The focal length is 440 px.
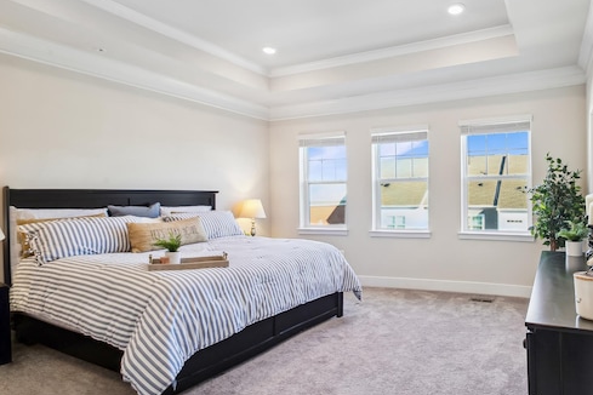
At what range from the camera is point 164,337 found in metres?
2.37

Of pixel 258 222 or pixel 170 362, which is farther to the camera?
pixel 258 222

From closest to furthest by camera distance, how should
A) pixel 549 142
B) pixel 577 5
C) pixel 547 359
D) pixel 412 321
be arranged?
pixel 547 359 < pixel 577 5 < pixel 412 321 < pixel 549 142

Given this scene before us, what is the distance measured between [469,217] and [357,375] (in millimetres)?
3113

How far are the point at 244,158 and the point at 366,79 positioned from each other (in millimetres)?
2016

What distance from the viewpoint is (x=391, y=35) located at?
14.8 ft

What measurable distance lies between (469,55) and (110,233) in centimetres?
382

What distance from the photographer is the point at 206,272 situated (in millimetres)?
2882

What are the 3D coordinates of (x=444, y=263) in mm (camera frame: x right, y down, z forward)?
(1815, 814, 5435)

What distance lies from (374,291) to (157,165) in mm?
2988

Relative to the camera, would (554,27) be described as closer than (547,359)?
No

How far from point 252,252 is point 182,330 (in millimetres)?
1331

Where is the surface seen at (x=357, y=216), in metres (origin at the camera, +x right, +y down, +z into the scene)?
(0.82, 0.26, 5.99)

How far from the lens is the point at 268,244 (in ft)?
14.0

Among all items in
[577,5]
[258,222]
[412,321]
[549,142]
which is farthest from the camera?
[258,222]

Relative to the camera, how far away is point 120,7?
3.70m

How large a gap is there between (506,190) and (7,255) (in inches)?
199

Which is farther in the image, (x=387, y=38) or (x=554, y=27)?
(x=387, y=38)

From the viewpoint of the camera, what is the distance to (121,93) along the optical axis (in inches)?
178

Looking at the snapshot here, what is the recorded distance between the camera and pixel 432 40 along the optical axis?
4.62m

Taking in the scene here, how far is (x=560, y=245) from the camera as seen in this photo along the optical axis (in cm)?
394

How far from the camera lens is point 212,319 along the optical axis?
2.71m

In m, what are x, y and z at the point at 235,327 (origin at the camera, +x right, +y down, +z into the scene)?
(-0.40, 0.85, 2.87)
